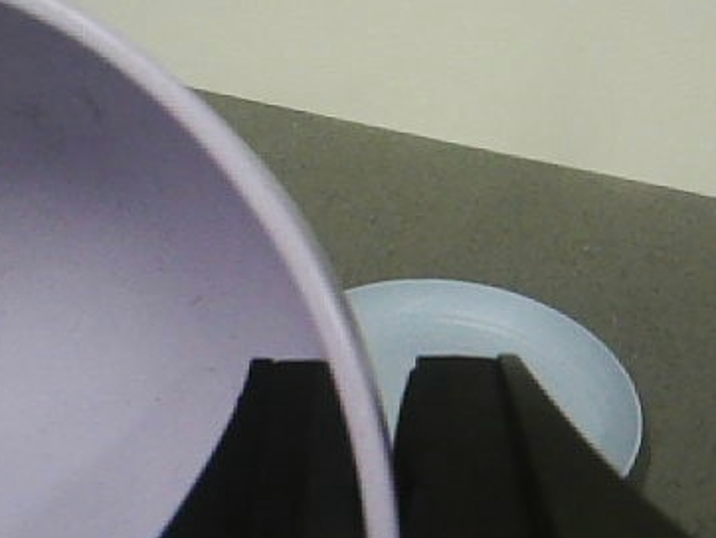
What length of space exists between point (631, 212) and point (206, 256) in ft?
2.393

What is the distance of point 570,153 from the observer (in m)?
0.893

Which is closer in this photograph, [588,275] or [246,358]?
[246,358]

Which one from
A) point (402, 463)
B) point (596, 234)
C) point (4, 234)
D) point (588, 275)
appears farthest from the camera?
point (596, 234)

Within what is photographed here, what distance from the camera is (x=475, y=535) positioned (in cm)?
8.8

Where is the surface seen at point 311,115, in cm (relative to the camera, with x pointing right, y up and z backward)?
(-4.6, 15.4, -98.1)

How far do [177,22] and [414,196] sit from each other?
34.5 centimetres

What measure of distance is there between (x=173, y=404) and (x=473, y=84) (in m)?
0.780

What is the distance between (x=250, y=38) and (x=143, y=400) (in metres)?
0.858

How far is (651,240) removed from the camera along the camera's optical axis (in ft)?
2.570

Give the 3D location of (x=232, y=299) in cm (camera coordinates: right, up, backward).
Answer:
(-1.8, -0.4, -14.4)

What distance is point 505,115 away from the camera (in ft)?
2.955

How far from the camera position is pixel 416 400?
11.0 centimetres

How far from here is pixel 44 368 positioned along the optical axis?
162 mm

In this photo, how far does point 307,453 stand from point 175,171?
0.171 ft

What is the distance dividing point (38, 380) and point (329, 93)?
82.8cm

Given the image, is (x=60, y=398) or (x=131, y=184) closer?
(x=131, y=184)

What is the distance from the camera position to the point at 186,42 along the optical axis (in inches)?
39.70

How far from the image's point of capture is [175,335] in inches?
6.03

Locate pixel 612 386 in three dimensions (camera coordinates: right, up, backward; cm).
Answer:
(15.0, -6.9, -58.6)

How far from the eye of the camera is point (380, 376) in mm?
585

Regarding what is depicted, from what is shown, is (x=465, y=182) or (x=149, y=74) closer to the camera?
(x=149, y=74)

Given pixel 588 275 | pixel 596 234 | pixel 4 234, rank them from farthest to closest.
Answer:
pixel 596 234, pixel 588 275, pixel 4 234
